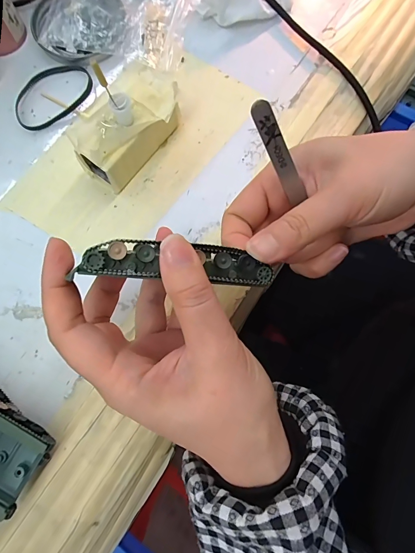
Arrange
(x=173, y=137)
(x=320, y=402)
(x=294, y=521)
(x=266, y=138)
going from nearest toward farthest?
1. (x=294, y=521)
2. (x=266, y=138)
3. (x=320, y=402)
4. (x=173, y=137)

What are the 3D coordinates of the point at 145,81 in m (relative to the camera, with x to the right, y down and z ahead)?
(-0.045, -0.141, 0.232)

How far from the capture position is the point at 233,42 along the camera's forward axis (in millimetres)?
282

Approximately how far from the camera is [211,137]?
259 mm

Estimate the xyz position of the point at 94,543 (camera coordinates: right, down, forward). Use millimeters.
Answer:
(-68, 161, 194)

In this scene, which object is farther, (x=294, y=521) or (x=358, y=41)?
(x=358, y=41)

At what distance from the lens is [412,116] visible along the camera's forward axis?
1.262ft

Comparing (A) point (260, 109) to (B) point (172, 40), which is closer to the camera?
(A) point (260, 109)

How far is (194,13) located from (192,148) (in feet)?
0.418

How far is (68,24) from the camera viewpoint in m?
0.274

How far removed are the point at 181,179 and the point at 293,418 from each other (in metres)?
0.185

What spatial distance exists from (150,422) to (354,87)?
11.44 inches

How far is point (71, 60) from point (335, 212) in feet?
0.859

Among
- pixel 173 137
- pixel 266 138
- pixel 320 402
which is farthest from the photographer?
pixel 173 137

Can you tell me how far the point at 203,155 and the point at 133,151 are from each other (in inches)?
2.24

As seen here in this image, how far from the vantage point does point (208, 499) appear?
15.5 centimetres

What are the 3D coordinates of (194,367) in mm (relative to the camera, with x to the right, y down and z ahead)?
(-6, 40, 143)

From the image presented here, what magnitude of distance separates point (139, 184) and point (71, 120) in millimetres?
83

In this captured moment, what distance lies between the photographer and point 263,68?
27.5cm

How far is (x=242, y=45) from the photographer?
0.282 m

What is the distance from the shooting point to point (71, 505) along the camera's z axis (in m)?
0.192

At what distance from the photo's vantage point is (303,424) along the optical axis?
0.592ft

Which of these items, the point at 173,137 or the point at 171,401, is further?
the point at 173,137
